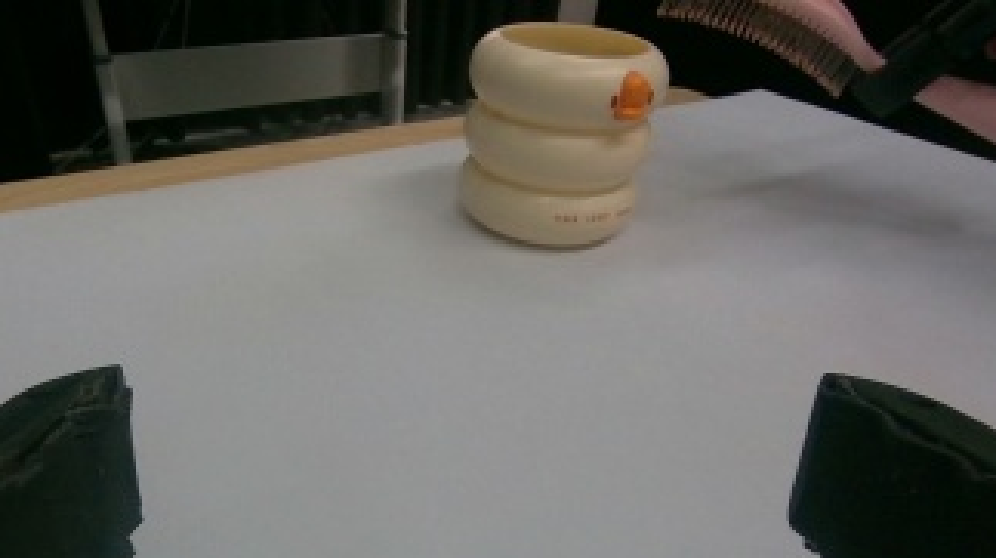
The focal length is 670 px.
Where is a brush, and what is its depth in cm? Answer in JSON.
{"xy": [806, 29], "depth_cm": 37.5}
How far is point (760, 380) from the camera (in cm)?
28.8
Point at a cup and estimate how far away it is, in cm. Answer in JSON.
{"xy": [572, 81], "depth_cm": 31.7}
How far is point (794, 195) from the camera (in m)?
0.454
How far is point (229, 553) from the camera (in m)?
0.205
